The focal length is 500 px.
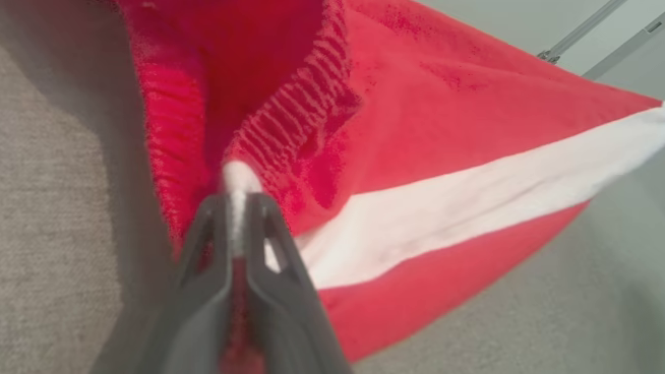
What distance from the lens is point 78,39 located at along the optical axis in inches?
5.89

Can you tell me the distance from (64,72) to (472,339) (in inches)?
7.00

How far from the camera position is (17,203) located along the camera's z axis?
108 millimetres

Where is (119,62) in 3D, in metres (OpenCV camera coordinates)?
(-0.070, -0.041, 0.156)

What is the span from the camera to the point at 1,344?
0.304 ft

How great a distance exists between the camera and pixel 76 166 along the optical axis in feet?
0.407

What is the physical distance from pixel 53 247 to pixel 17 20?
0.076 meters

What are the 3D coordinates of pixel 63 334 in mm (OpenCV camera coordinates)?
(-58, 33, 102)

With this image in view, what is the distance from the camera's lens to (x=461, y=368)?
0.642 feet

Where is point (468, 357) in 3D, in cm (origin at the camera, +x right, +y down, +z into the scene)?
(5.0, 6.4, 20.1)

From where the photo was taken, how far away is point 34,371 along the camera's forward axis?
0.311 ft

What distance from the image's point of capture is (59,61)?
139 millimetres

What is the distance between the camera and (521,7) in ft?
3.917

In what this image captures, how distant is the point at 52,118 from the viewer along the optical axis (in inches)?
4.96
